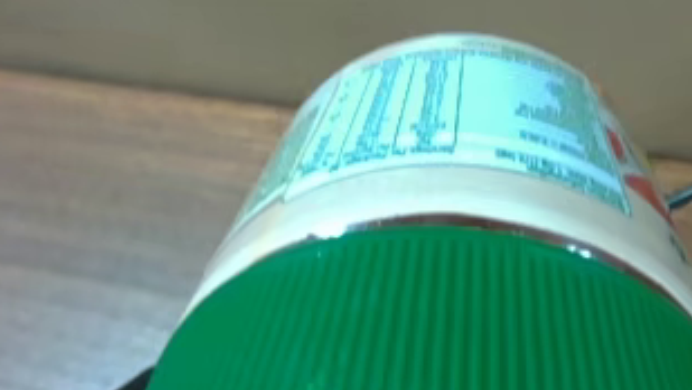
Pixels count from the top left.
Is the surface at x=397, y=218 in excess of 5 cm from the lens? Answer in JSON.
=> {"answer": true}
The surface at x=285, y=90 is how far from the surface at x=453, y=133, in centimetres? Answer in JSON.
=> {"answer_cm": 25}
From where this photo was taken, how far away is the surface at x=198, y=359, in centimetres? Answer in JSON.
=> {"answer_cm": 7}
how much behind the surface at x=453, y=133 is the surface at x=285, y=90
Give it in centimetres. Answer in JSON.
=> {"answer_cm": 25}
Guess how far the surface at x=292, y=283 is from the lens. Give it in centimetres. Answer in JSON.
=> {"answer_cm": 7}
